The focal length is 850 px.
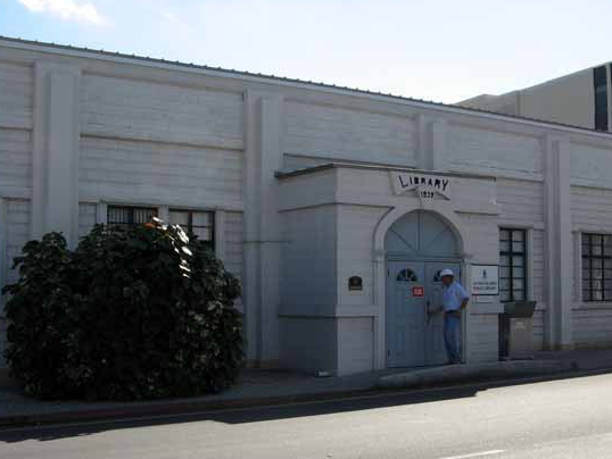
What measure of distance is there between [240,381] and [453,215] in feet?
18.6

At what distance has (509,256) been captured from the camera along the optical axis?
21.2 meters

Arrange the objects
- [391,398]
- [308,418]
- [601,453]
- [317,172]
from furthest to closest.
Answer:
[317,172], [391,398], [308,418], [601,453]

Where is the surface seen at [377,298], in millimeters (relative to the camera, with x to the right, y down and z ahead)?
(1368, 1325, 16260)

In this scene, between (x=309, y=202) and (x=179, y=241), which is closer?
(x=179, y=241)

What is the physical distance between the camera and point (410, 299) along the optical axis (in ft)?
55.6

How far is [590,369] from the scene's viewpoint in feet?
55.2

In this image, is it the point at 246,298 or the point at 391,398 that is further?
the point at 246,298

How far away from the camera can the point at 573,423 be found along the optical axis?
32.7ft

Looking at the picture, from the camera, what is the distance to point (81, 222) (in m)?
15.8

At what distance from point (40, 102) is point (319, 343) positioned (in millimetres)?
6767

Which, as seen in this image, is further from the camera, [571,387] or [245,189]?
[245,189]

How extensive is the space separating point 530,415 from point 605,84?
48553 mm

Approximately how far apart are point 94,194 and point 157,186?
1.23m

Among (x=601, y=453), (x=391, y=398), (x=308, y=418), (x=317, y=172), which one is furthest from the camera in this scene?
(x=317, y=172)

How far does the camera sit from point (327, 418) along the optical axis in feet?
36.7

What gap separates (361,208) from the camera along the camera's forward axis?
1634 cm

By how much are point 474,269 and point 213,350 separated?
6549 mm

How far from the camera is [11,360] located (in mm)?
13458

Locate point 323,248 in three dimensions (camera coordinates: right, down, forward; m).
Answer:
(0.34, 0.36, 16.32)

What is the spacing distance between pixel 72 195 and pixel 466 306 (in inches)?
312

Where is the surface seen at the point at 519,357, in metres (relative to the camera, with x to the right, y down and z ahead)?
(4.52, 2.71, 17.78)

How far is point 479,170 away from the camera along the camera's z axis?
20676 mm
